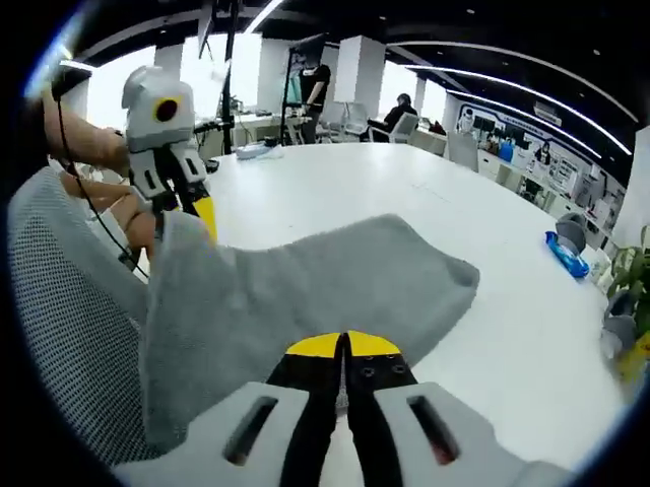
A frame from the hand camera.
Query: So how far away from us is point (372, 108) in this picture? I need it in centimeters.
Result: Approx. 398.5 centimeters
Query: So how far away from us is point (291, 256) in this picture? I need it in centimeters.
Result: Approx. 25.5 centimeters
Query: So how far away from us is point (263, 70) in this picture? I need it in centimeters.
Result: Approx. 329.0 centimeters
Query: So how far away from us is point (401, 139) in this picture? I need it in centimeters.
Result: Approx. 250.7 centimeters
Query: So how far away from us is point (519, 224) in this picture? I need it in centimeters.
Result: Approx. 44.7 centimeters
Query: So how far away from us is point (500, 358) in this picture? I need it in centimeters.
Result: Approx. 14.9 centimeters
